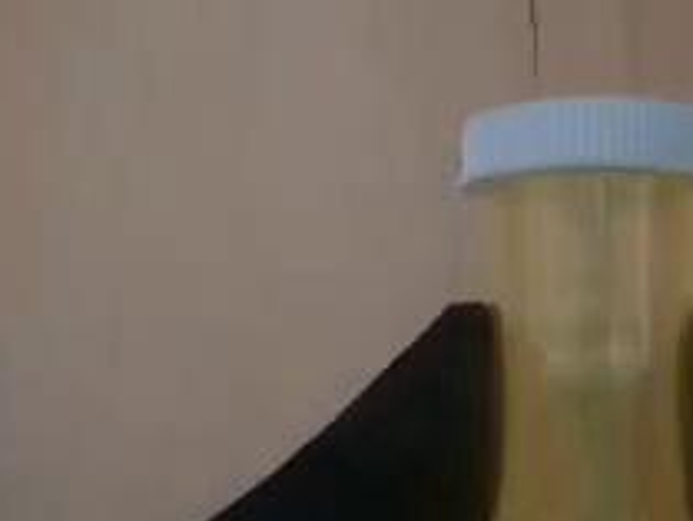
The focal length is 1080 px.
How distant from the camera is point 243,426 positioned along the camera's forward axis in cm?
16.0

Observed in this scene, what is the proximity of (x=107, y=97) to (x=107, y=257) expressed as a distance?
2.6cm

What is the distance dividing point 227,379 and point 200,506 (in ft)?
0.058

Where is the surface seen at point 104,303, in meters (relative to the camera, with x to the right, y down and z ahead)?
(-0.036, 0.006, 0.168)

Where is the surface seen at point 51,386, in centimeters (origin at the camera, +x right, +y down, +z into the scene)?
(-4.3, 1.8, 16.8)

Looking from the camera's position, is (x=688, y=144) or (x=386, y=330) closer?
(x=688, y=144)

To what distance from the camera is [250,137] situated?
16.8 cm

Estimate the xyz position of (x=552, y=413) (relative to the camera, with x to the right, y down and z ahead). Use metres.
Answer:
(0.019, 0.014, 0.097)

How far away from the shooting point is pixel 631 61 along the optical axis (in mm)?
157

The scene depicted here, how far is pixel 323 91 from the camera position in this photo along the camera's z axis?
0.167 m

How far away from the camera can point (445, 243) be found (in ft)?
0.518

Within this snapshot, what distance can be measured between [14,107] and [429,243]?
2.81 inches

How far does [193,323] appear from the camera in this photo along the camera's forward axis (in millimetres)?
165

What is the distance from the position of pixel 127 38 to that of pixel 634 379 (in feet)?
0.368

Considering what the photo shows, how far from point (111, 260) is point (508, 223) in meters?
0.085

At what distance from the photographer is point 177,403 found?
163 millimetres

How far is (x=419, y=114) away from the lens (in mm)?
163

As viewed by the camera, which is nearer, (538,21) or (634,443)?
(634,443)

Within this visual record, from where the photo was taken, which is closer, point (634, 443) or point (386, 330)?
point (634, 443)

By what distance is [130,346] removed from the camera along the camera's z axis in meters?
0.166

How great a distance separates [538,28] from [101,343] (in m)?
0.081
